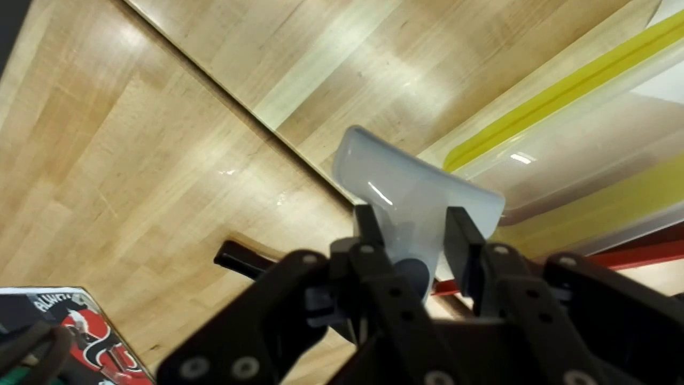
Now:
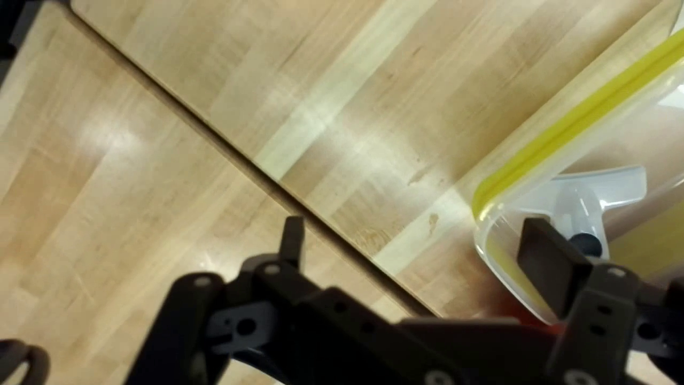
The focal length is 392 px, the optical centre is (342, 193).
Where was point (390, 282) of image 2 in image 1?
hidden
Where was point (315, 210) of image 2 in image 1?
[305, 158]
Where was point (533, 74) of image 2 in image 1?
[511, 53]
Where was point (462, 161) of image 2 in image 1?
[438, 127]
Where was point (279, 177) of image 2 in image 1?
[274, 128]
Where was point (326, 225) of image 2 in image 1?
[315, 171]
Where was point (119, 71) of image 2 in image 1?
[129, 22]
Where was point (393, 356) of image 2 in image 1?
on the gripper
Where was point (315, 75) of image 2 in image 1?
[308, 39]
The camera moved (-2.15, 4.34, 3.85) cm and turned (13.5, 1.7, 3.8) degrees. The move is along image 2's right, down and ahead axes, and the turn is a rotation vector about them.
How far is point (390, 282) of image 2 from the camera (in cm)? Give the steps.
In image 1: hidden, so can't triangulate
Depth ≈ 35.2 cm
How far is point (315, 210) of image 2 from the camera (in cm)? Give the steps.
In image 1: (305, 158)
Lens distortion: small
Corrected for the turn = (305, 158) rotated by (-13.5, -1.7, -3.8) degrees = (294, 254)
Disparity in y = 254 − 210 = 44 px
Pixels from centre = 254 − 193 = 61 px
Depth = (focal length × move down − pixels from centre × move ahead) / disparity = (392 × 4.34 − 61 × 3.85) / 44 = (1701.28 − 234.85) / 44 = 1466.43 / 44 = 33.3 cm
